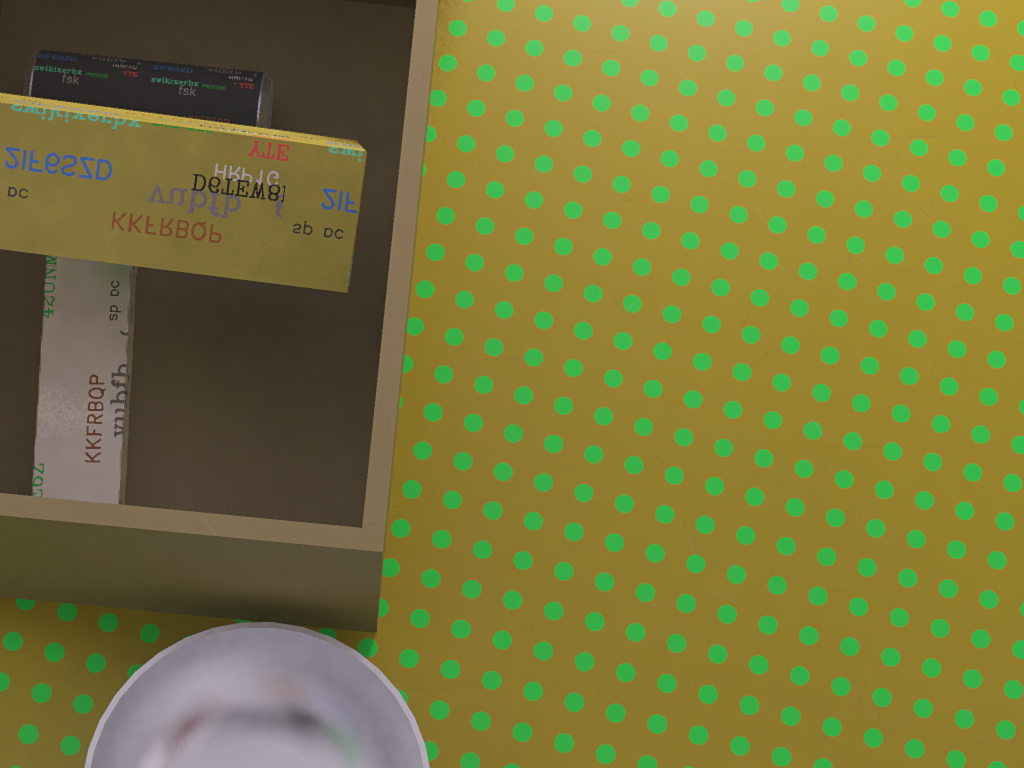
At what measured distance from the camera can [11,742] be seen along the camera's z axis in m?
1.49

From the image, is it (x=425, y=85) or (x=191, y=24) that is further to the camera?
(x=191, y=24)

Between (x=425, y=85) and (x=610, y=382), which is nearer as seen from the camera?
(x=425, y=85)

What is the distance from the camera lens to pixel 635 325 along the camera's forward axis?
1.58m

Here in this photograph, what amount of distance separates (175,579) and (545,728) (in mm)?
218

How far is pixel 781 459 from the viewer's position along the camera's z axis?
5.131 ft

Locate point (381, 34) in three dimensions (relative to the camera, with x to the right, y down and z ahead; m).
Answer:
(-0.075, -0.201, 1.626)

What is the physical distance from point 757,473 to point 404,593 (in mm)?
207

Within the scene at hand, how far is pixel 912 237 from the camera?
1.61 meters

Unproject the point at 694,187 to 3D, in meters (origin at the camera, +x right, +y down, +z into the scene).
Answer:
(0.104, -0.112, 1.612)

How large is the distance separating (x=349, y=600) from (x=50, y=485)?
0.569 ft

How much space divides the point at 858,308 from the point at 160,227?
413 millimetres

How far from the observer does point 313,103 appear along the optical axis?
1610mm

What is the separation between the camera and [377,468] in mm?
1371

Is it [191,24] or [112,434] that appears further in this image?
[191,24]

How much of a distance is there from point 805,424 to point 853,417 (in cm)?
2.8

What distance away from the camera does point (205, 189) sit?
1.42 metres

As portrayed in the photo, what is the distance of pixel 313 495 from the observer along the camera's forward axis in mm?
1538

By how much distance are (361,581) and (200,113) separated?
0.972 ft

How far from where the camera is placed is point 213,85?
1.55 meters

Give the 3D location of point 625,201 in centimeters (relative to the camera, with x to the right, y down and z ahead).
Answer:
(6.5, -10.4, 160.6)
